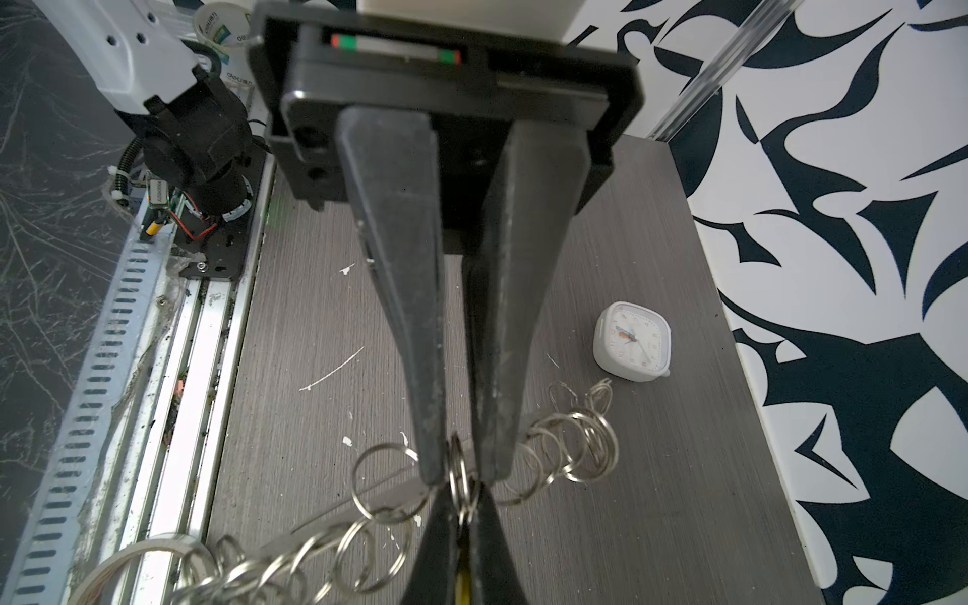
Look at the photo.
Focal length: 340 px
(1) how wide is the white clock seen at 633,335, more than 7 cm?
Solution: Yes
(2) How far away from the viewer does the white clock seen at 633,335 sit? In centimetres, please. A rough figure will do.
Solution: The depth is 46 cm.
